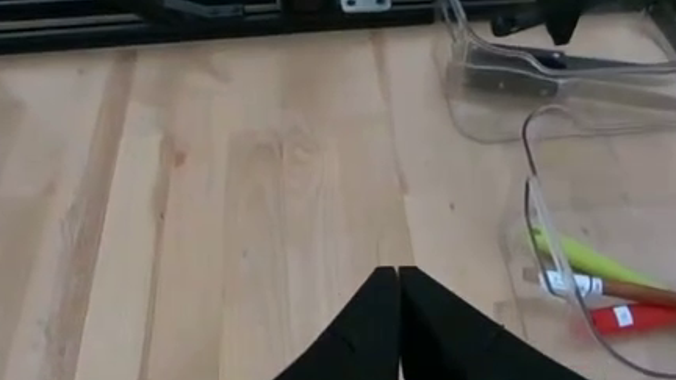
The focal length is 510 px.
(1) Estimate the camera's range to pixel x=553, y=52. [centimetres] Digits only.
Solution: 48.3
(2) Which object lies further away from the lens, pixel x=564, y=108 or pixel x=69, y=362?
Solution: pixel x=564, y=108
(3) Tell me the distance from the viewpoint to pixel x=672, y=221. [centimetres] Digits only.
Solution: 38.4
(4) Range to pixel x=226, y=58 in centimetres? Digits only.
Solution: 50.1
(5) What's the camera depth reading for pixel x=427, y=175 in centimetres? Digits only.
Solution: 41.4
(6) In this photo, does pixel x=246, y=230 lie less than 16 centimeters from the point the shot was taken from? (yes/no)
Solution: No
